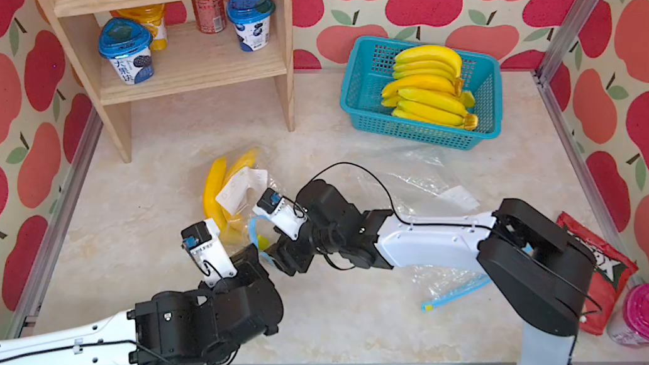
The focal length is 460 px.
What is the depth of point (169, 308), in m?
0.544
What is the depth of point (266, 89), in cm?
118.3
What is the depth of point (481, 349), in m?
0.813
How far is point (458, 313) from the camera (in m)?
0.843
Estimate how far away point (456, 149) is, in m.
1.063
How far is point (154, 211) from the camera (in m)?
0.977
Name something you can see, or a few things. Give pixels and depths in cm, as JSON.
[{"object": "teal plastic basket", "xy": [368, 66], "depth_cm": 120.2}, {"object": "banana bunch from left bag", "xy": [427, 65], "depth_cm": 111.3}, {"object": "banana bunch in basket", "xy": [429, 87], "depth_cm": 110.8}, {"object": "wooden shelf", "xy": [192, 63], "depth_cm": 97.4}, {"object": "yellow yogurt cup", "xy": [151, 16], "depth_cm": 90.6}, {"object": "small red can", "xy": [210, 13], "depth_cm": 96.2}]
